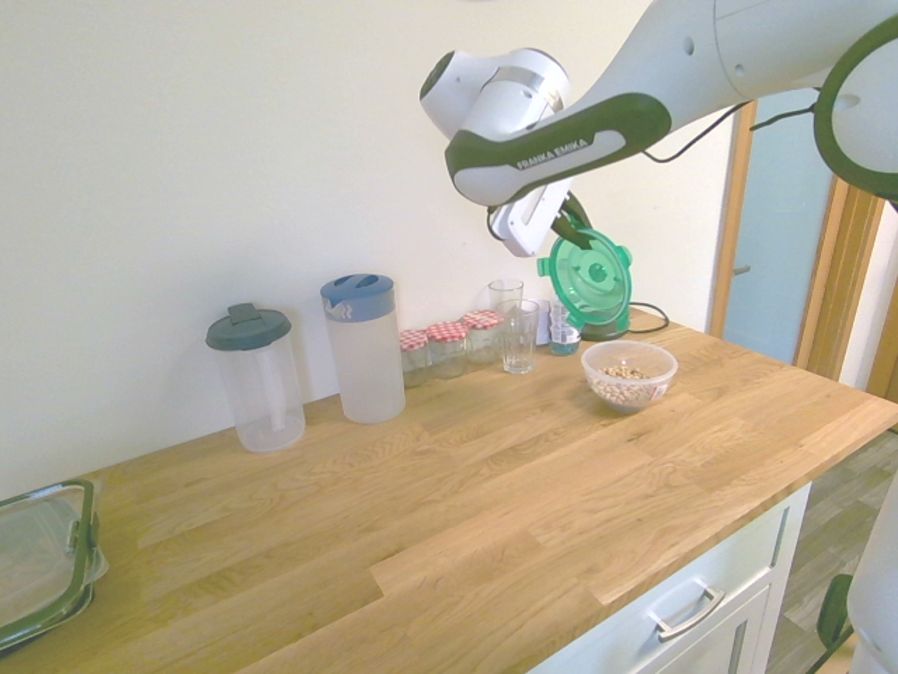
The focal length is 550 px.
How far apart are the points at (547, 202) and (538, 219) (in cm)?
3.0
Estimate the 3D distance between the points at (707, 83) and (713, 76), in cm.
0.7
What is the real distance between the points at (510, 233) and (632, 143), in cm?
28.3
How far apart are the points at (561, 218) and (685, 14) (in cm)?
39.9
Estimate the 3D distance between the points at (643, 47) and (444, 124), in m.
0.285
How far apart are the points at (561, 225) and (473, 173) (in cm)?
28.2
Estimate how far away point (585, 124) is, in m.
0.486
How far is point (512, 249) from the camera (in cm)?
78.8
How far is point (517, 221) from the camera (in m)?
0.756
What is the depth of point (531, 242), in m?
0.776
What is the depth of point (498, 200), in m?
0.614
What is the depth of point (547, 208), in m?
0.784
